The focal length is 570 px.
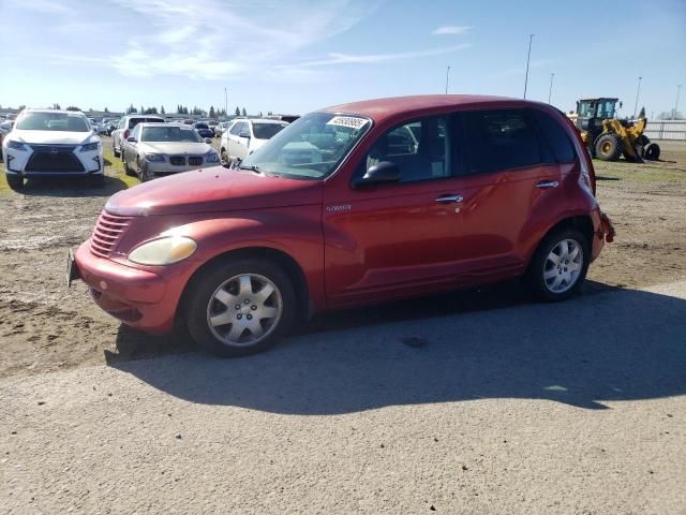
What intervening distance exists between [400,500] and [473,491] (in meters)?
0.36

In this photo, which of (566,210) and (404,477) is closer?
(404,477)

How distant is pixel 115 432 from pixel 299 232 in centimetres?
181

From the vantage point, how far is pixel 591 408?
3539 millimetres

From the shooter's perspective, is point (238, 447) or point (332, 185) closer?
point (238, 447)

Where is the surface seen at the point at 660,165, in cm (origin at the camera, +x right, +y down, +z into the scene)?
(1379, -398, 2455)

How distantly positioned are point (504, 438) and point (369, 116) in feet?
9.17

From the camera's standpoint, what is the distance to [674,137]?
6444 centimetres

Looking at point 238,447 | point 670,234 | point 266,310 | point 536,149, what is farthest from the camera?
point 670,234

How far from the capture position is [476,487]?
107 inches

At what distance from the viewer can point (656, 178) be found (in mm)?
18922

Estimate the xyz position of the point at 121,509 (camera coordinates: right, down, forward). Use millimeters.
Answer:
(-986, 1120, 2520)

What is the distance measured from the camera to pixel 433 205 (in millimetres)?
4688

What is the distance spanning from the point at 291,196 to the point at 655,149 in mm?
28509

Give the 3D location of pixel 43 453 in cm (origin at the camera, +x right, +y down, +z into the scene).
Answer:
(-154, 101, 292)

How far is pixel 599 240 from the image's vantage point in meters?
5.76

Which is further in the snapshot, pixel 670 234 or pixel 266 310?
pixel 670 234

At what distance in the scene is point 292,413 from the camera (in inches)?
133

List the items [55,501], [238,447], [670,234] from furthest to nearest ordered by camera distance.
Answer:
[670,234]
[238,447]
[55,501]

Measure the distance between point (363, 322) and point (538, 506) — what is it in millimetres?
2489

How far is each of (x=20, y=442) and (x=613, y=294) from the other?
5.44 m

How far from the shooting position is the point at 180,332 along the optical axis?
459 cm

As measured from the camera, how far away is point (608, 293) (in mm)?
5969
